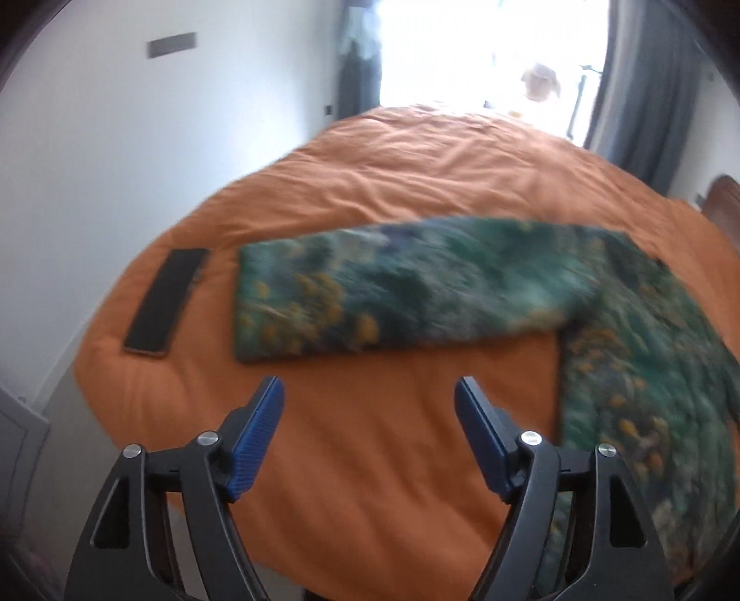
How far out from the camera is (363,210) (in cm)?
38.6

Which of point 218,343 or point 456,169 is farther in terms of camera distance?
point 456,169

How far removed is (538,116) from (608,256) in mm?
2727

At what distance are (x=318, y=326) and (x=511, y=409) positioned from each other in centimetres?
20.2

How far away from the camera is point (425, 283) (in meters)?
0.291

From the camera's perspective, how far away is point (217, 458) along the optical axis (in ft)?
0.212

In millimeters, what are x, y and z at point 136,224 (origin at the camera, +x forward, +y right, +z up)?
(960, -1080, 389)

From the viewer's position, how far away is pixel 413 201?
417mm

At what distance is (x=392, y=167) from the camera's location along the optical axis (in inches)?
20.40

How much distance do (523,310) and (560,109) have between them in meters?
2.990

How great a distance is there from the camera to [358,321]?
27.1 cm

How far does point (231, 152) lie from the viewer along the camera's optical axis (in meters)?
1.320

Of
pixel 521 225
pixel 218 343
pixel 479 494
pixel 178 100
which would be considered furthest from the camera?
pixel 178 100

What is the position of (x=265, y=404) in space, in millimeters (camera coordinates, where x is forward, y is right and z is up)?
(91, -36, -33)

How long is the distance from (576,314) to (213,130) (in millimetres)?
1644

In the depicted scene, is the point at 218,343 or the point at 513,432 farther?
the point at 218,343

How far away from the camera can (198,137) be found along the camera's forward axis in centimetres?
105.3

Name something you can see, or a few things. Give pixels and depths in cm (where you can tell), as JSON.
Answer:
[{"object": "white wall", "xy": [93, 162]}, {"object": "dark phone-like slab", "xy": [167, 301], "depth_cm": 30.3}]
